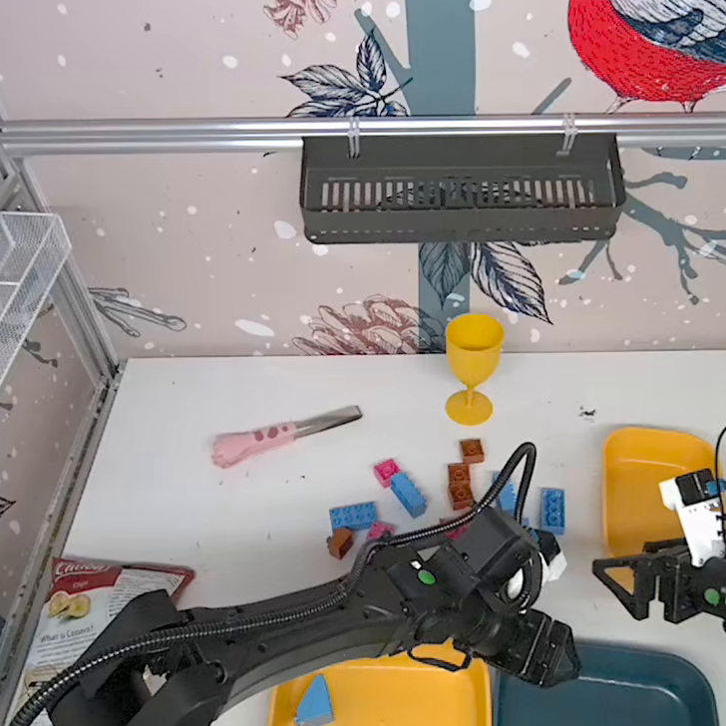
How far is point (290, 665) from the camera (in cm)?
51.7
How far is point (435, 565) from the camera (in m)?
0.665
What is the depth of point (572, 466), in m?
1.110
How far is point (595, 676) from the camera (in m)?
0.884
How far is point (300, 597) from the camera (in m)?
0.538
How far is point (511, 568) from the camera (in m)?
0.663
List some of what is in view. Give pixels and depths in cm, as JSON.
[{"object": "blue lego brick slanted", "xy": [315, 709], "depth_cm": 84.4}, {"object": "yellow plastic goblet", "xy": [471, 407], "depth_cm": 118.1}]
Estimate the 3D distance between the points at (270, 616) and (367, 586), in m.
0.093
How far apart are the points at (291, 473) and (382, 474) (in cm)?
14.3
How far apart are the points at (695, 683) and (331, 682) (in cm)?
42.4
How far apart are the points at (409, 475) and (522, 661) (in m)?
0.431
